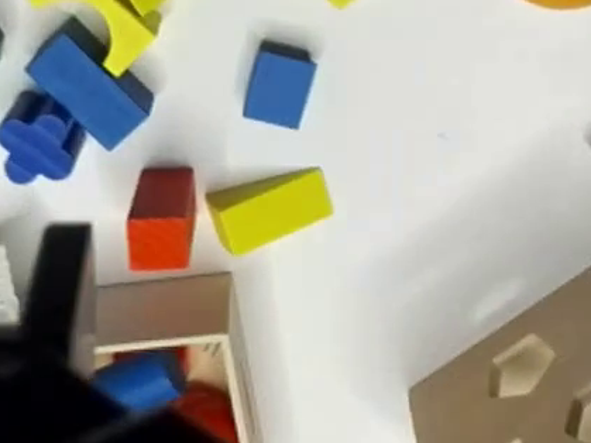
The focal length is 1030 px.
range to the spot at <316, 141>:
54.6 cm
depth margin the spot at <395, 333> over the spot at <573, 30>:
7.8 cm
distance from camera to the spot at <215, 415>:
53.8 cm
